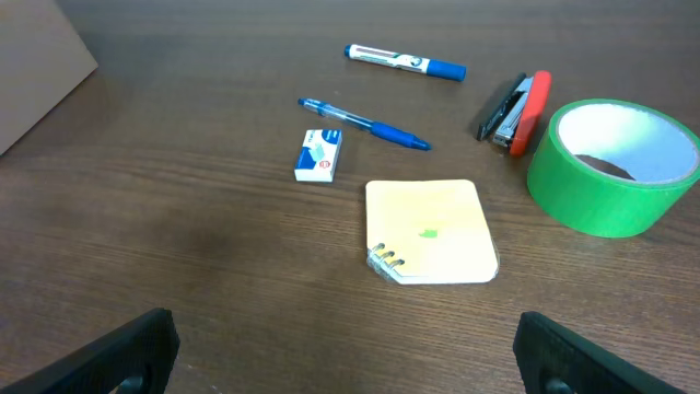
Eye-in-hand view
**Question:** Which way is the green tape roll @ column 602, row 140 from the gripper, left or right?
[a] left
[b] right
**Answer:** b

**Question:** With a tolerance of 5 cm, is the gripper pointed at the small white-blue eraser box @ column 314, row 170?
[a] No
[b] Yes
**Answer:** b

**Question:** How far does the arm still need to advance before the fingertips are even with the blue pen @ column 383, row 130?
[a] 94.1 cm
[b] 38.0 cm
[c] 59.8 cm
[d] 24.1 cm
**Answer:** d

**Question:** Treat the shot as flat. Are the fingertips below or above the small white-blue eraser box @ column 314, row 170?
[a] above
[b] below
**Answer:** b

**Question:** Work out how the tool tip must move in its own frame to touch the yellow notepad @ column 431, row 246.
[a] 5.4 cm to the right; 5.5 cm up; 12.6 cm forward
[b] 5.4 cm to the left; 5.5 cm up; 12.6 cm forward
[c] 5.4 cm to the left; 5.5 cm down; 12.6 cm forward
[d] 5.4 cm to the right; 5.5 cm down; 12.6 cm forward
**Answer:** d

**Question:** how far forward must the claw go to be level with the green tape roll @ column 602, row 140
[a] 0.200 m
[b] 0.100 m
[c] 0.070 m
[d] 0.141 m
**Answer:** a

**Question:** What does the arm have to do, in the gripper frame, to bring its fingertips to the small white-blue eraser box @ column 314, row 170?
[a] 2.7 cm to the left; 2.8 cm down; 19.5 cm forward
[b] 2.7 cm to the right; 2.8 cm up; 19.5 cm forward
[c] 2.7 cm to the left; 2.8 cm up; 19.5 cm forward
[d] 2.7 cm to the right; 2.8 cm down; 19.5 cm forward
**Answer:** a

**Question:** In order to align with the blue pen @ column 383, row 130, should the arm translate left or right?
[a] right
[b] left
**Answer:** a

